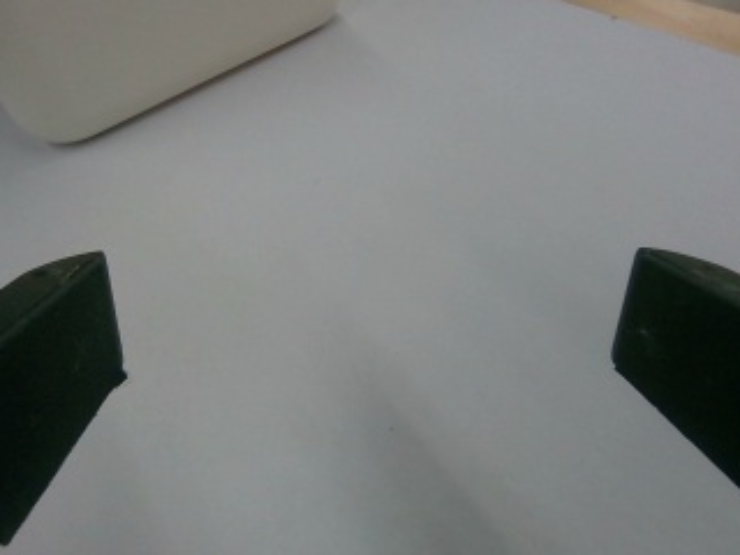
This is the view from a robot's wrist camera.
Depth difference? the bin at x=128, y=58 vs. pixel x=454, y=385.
0.093 meters.
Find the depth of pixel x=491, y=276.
0.218 meters.
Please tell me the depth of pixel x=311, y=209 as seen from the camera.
0.251 meters.
